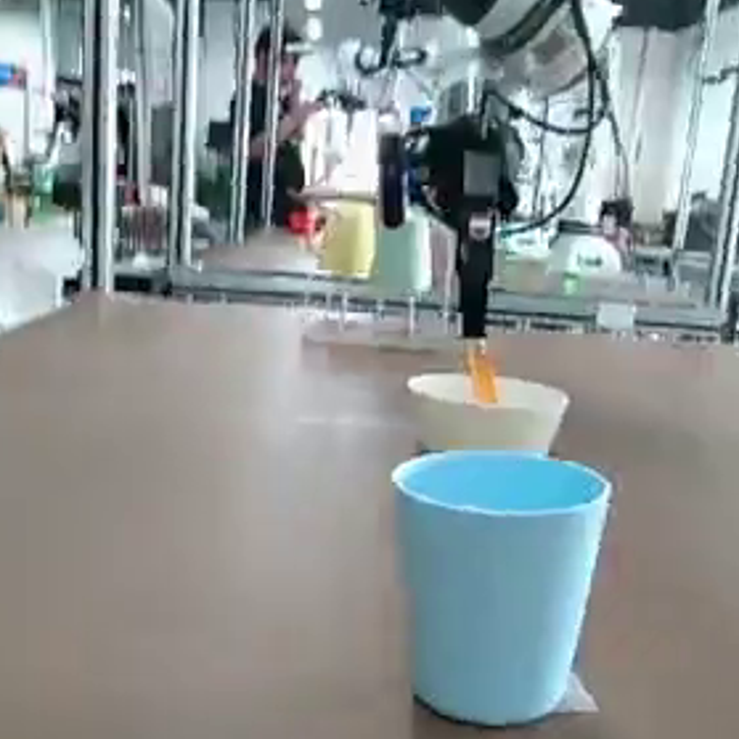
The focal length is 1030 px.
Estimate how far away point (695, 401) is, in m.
1.048
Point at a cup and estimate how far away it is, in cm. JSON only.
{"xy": [499, 589], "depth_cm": 34.0}
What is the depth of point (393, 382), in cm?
101.4
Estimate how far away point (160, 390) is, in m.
0.887
